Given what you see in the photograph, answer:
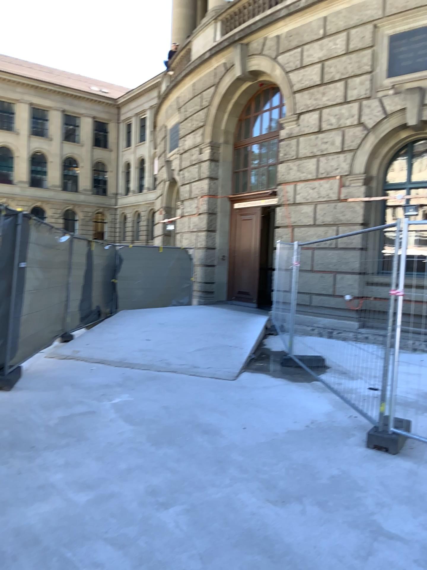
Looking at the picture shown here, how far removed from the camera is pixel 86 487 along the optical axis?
3.04 meters

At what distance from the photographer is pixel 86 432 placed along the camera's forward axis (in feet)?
13.2

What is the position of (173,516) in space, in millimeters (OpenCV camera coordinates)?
(-238, 1356, 2754)

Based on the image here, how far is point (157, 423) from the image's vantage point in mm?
4340

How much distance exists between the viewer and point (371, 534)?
8.85 feet

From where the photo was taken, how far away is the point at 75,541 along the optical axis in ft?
8.11

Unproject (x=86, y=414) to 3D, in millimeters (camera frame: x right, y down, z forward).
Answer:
(-1209, 1237, 4480)

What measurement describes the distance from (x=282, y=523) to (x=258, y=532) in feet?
0.62

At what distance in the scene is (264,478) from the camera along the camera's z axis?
3.33 metres

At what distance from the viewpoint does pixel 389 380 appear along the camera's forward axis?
13.5 feet

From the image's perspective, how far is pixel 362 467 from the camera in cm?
363

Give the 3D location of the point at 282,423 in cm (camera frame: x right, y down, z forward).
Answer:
(66, 135, 456)

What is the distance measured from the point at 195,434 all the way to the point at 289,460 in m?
0.87

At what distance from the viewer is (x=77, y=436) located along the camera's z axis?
3912 mm
